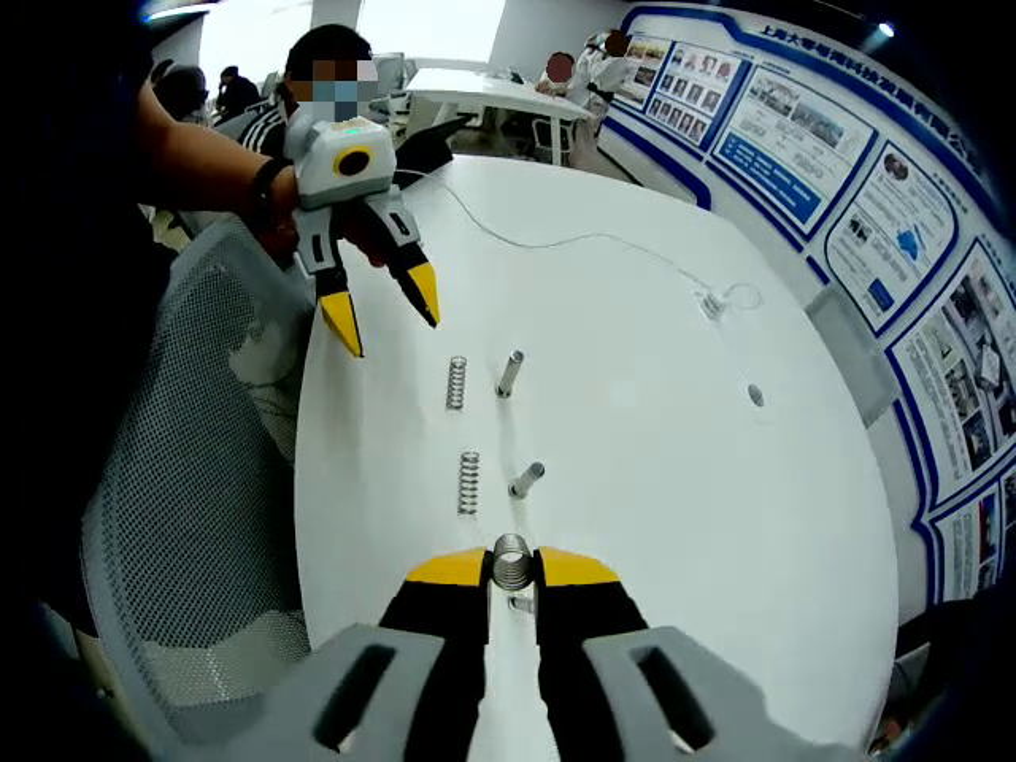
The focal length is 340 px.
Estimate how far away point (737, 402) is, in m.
0.40
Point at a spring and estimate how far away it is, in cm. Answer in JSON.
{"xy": [470, 459], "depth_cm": 28.0}
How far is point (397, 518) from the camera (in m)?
0.24
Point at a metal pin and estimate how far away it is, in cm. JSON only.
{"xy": [516, 356], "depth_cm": 27.7}
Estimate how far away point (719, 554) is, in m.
0.28
